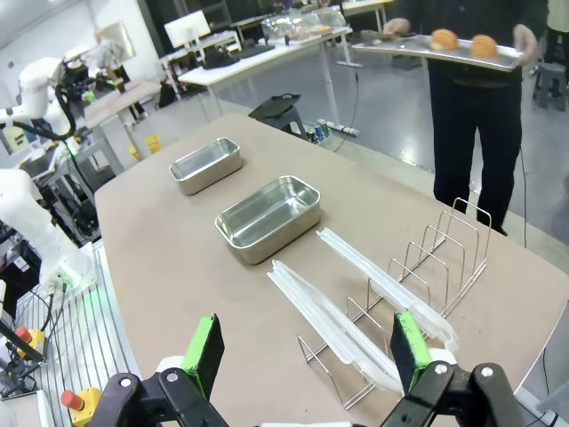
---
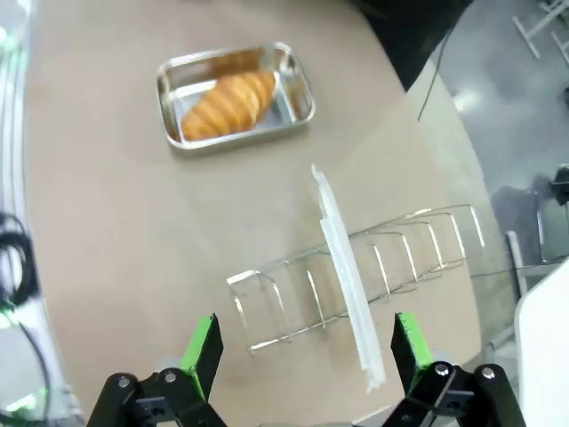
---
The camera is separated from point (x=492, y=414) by 0.07 meters.
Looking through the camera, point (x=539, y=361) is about 0.39 meters away.
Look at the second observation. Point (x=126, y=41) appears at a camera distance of 0.45 meters.
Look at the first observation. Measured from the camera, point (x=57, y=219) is 2.09 meters away.
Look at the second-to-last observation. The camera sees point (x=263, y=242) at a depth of 0.54 meters.
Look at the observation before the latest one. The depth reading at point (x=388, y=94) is 2.87 meters.
